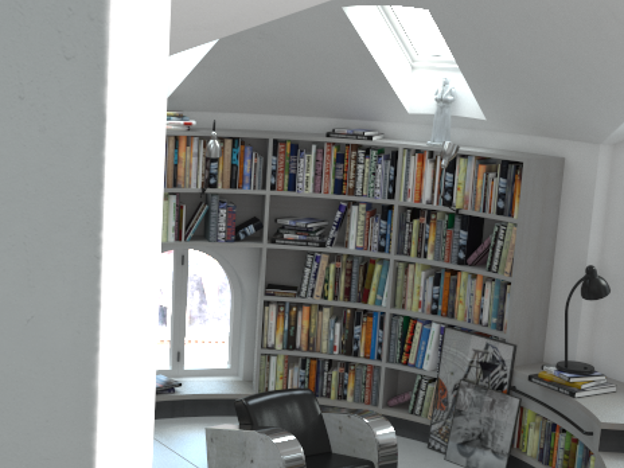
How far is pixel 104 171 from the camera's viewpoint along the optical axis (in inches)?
110

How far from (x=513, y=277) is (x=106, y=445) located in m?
5.16

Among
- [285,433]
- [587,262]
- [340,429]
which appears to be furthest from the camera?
[587,262]

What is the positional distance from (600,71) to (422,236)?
2.01 metres

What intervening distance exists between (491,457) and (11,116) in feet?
18.7

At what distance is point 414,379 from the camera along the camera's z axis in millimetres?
8685

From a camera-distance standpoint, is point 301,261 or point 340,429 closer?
point 340,429

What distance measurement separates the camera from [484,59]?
7.31m

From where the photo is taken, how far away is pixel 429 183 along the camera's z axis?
8.15 m

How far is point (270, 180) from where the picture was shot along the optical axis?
838 centimetres

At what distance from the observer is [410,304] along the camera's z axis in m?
8.36

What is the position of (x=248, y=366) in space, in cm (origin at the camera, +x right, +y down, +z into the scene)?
(-48, 100, 892)

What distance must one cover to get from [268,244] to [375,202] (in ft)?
2.67

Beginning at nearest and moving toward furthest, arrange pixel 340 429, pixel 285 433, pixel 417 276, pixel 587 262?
pixel 285 433 < pixel 340 429 < pixel 587 262 < pixel 417 276

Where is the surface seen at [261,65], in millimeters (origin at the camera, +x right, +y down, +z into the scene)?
(-340, -1126, 8008)

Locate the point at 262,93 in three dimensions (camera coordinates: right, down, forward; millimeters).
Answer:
(-345, -978, 8350)

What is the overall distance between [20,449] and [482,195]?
18.0ft

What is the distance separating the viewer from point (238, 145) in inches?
327

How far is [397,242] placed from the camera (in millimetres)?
8331

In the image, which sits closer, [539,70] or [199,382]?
[539,70]

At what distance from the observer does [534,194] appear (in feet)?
25.3

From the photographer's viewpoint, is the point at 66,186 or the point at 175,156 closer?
the point at 66,186

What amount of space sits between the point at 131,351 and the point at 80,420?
21 centimetres
